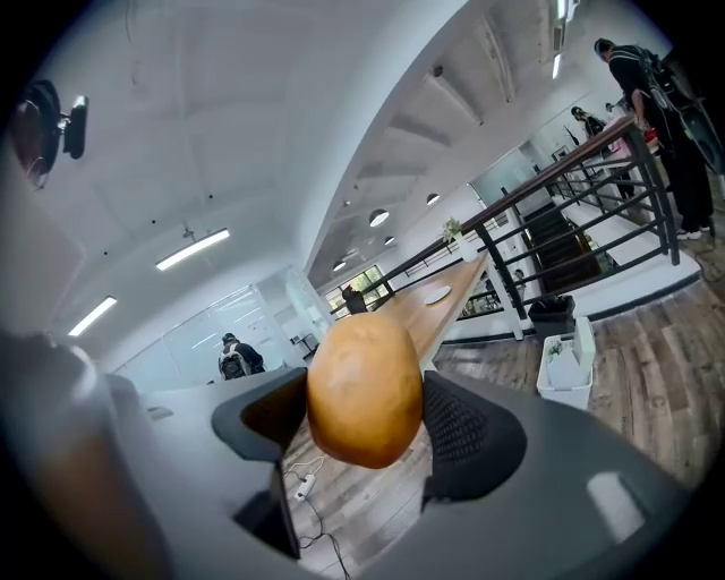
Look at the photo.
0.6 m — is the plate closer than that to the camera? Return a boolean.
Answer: False
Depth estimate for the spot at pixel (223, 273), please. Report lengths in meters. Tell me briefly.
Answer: 3.00 m from the camera.
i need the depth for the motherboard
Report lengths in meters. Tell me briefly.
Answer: I don't see any motherboard in this image.
